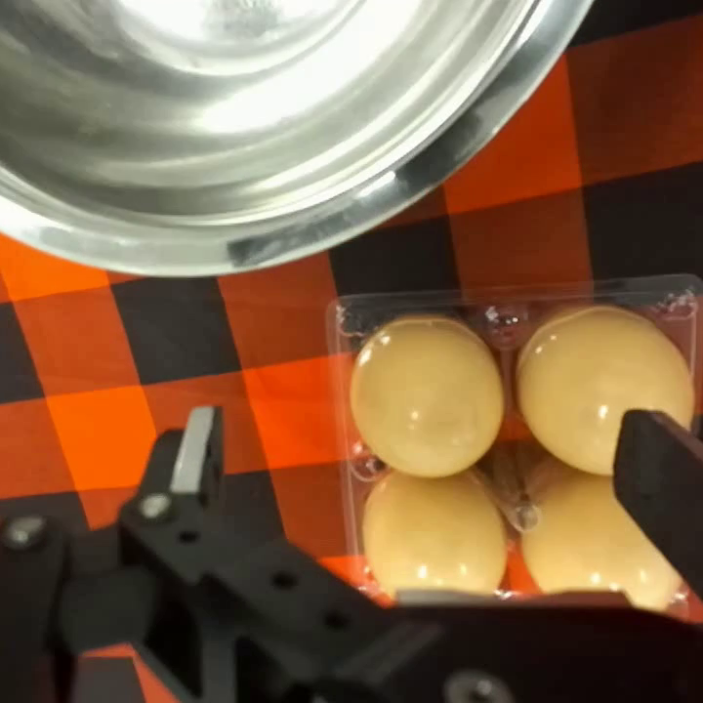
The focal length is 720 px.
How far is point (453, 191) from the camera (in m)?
0.229
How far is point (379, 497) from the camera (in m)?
0.228
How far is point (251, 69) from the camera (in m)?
0.218
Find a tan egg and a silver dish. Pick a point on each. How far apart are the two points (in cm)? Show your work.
Tan egg: at (426, 382), depth ~ 19.4 cm
Silver dish: at (184, 138), depth ~ 21.1 cm
Gap across the image ~ 9.8 cm
Depth gap = 21.1 - 19.4 = 1.7 cm
Straight-line distance = sqrt(gap across the image**2 + depth gap**2) = sqrt(9.8**2 + 1.7**2) = 9.9 cm
